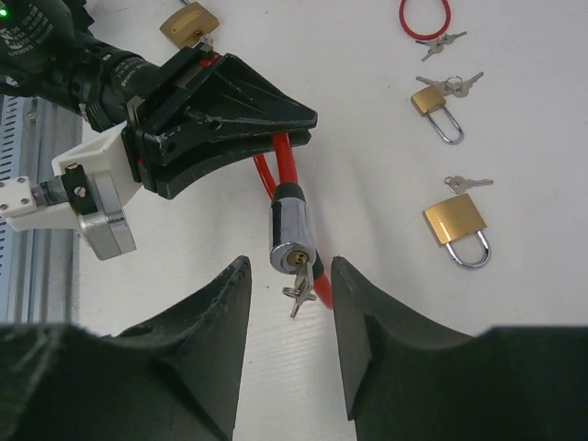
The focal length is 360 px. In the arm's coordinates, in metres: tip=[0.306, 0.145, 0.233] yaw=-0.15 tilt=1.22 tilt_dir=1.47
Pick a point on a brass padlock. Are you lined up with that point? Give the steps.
Brass padlock: pixel (454, 220)
Spot straight below the gripper: (302, 280)
Gap right in the picture ~ 0.130 m
Gap up in the picture ~ 0.084 m
Picture right, in the arm's axes = (cos(yaw), sin(yaw)) = (cos(-0.15), sin(-0.15)) = (0.989, -0.149)
Picture up, in the arm's axes = (-sin(yaw), cos(yaw)) = (0.149, 0.989)
Move = gap right * picture right + gap up * picture up = 0.130 * (0.989, -0.149) + 0.084 * (0.149, 0.989) = (0.141, 0.064) m
New position = tip + move = (0.306, 0.145) + (0.141, 0.064) = (0.447, 0.209) m
Distance to move = sqrt(0.141**2 + 0.064**2) = 0.155 m
Lined up (within 0.02 m)? 0.155 >= 0.02, so no
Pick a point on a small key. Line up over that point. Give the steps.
Small key: pixel (457, 184)
Spot straight below the gripper: (302, 280)
Gap right in the picture ~ 0.143 m
Gap up in the picture ~ 0.129 m
Picture right, in the arm's axes = (cos(yaw), sin(yaw)) = (cos(-0.15), sin(-0.15)) = (0.989, -0.149)
Picture up, in the arm's axes = (-sin(yaw), cos(yaw)) = (0.149, 0.989)
Move = gap right * picture right + gap up * picture up = 0.143 * (0.989, -0.149) + 0.129 * (0.149, 0.989) = (0.161, 0.106) m
New position = tip + move = (0.306, 0.145) + (0.161, 0.106) = (0.467, 0.251) m
Distance to move = sqrt(0.161**2 + 0.106**2) = 0.193 m
Lined up before the move (within 0.02 m)? 0.193 >= 0.02, so no
